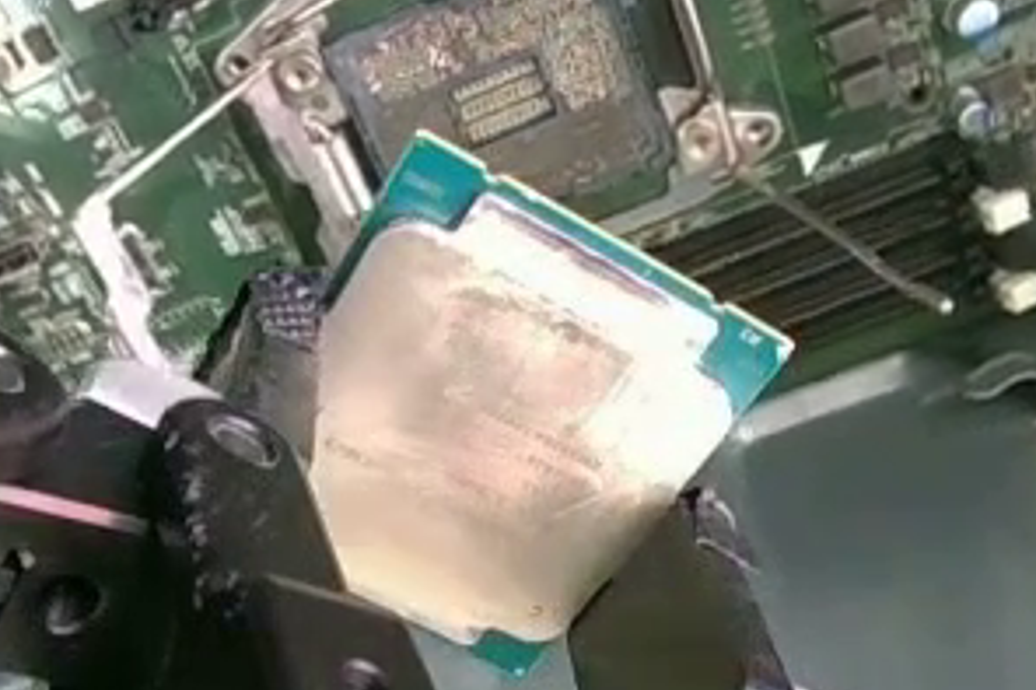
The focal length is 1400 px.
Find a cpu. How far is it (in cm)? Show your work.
Location: (537, 408)
Edges: (319, 317), (659, 512)
Span in pixels = √((659 - 319)² + (512 - 317)²) = 392 px
True span ≈ 4.2 cm
Distance from the camera = focal length × true span / span in pixels = 1400 × 4.2 / 392 = 15.0 cm
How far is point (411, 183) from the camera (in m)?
0.13
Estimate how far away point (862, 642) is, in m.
0.26
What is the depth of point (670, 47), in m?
0.28
